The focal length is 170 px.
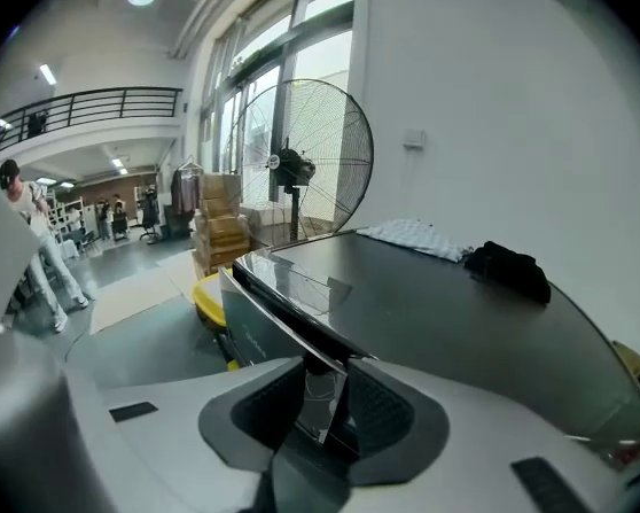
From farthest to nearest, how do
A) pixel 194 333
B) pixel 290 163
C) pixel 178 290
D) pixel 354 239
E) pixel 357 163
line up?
pixel 178 290 → pixel 194 333 → pixel 290 163 → pixel 357 163 → pixel 354 239

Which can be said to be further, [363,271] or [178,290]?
[178,290]

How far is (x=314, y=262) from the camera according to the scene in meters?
0.24

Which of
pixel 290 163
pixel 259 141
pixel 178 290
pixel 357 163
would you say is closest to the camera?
pixel 357 163

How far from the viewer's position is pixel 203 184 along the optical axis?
912 millimetres

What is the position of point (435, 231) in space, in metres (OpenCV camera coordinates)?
(0.311, -0.072, 0.415)

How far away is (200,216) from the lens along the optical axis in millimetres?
1115

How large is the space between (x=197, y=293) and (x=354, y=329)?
2.480 feet

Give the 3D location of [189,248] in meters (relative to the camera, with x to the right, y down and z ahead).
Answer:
(-2.352, -0.176, 2.727)

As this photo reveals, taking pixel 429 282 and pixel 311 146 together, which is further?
pixel 311 146

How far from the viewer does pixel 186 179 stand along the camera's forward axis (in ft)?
7.91

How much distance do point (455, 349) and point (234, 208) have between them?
1.23 m

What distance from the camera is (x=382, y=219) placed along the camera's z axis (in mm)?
860

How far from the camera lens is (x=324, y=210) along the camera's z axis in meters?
0.91

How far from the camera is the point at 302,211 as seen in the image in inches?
35.59

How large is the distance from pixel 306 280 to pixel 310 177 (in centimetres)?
74.4

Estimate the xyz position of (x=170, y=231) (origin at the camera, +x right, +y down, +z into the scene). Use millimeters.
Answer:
(-3408, -626, 3253)

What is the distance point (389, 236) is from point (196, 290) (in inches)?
30.29

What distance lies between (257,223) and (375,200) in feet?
2.58

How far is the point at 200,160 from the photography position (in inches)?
119.80

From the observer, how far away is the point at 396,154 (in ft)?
2.40

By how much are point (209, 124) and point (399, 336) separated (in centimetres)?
433.4

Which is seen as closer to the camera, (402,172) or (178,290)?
(402,172)
